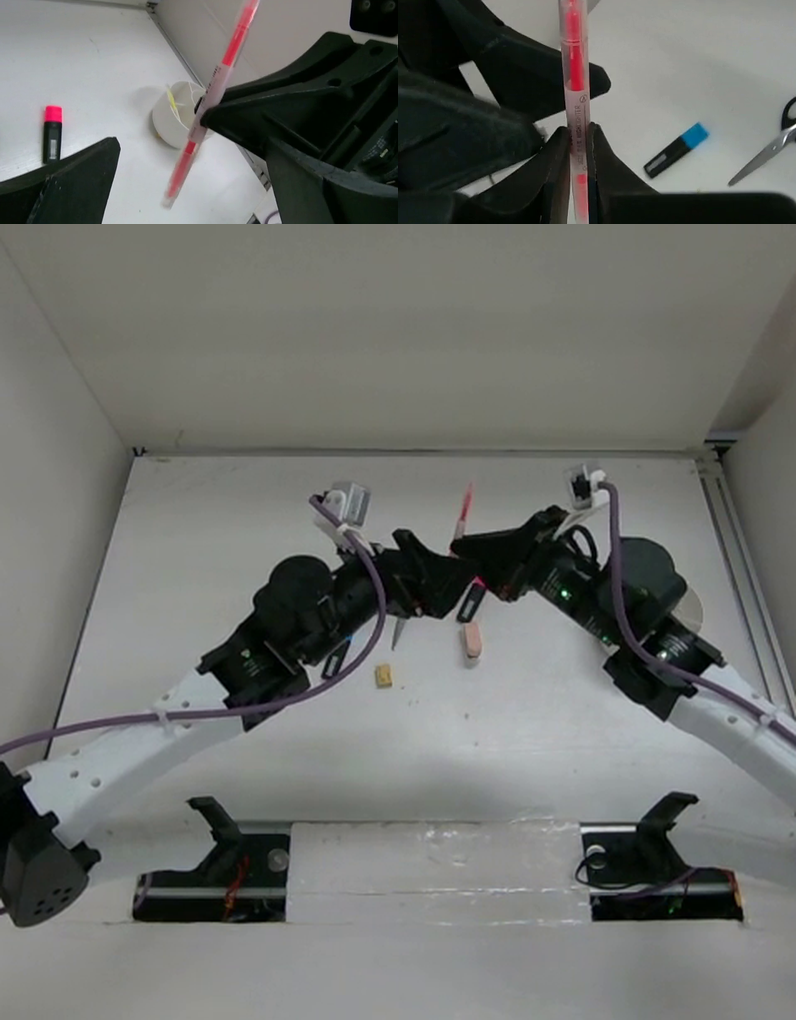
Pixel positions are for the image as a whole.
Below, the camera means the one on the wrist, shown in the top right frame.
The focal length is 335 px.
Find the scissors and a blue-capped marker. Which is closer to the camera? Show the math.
Scissors: pixel (794, 129), depth ~ 40.5 cm
Blue-capped marker: pixel (677, 149), depth ~ 47.0 cm
Depths: 40.5 < 47.0
Answer: scissors
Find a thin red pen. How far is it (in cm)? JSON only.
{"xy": [572, 36], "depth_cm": 11.8}
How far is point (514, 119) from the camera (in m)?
0.116
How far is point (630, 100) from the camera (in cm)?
58.8
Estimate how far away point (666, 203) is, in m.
0.032
